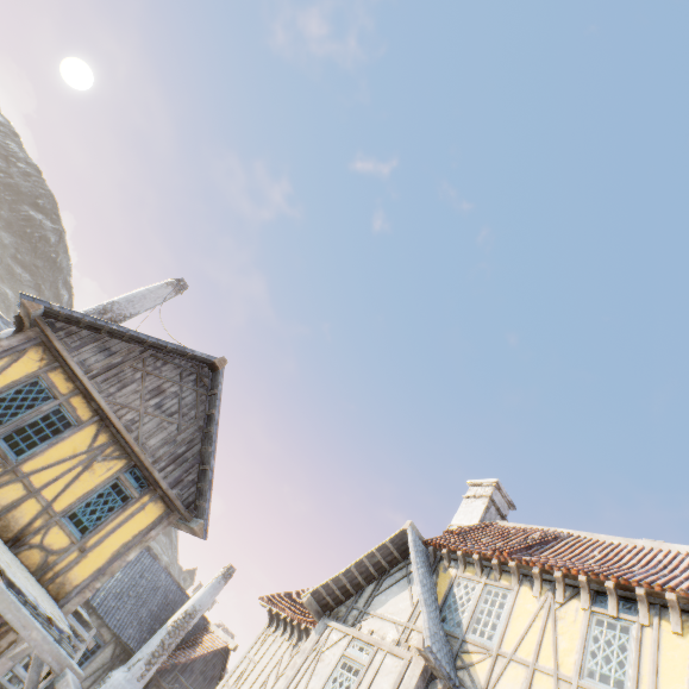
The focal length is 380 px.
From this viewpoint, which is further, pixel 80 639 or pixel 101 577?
pixel 80 639

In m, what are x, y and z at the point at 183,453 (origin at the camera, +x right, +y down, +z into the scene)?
(-4.34, 3.00, 10.53)

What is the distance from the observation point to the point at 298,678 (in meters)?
9.65

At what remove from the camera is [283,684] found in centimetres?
981

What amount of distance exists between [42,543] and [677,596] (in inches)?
509

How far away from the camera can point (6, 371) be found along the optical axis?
8.86m

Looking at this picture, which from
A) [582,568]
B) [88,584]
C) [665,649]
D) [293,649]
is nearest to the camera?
[665,649]

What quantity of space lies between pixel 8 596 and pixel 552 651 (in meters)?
9.57

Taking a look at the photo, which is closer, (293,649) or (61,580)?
(61,580)

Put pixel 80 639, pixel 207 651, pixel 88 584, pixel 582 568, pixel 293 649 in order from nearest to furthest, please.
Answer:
1. pixel 582 568
2. pixel 88 584
3. pixel 80 639
4. pixel 293 649
5. pixel 207 651

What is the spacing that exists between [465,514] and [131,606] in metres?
16.6

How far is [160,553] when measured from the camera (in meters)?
80.4

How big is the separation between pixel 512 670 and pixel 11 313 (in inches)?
3919

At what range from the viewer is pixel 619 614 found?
289 inches

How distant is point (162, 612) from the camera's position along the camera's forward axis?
1990 cm

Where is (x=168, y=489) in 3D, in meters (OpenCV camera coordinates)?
(-4.54, 3.79, 10.06)

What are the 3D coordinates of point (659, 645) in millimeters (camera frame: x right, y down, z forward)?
(5680, 5422, 6622)

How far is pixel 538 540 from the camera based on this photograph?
34.5 feet

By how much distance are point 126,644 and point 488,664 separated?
57.6ft

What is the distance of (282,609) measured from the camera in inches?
538

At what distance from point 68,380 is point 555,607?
12.4 m

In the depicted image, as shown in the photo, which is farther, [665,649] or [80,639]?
[80,639]

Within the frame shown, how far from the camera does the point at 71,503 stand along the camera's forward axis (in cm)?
904
